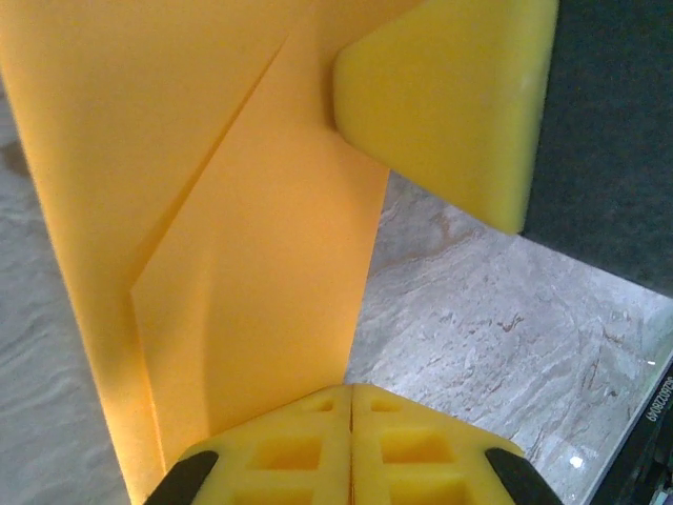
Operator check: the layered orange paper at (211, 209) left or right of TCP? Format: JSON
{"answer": "left"}
